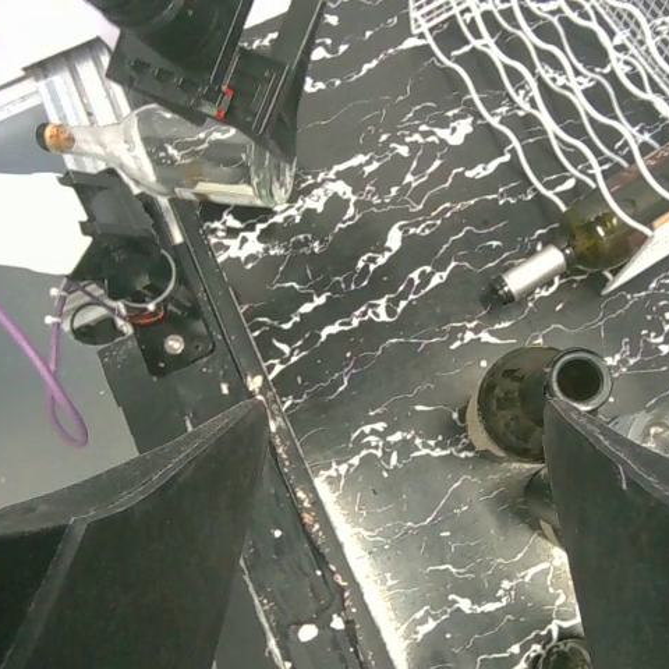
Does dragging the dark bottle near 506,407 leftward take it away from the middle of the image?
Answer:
No.
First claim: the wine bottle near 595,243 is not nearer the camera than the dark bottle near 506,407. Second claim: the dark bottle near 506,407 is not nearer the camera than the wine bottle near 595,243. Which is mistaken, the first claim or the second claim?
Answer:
The second claim.
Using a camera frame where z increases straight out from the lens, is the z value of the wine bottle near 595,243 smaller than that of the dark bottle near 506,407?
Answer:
No.
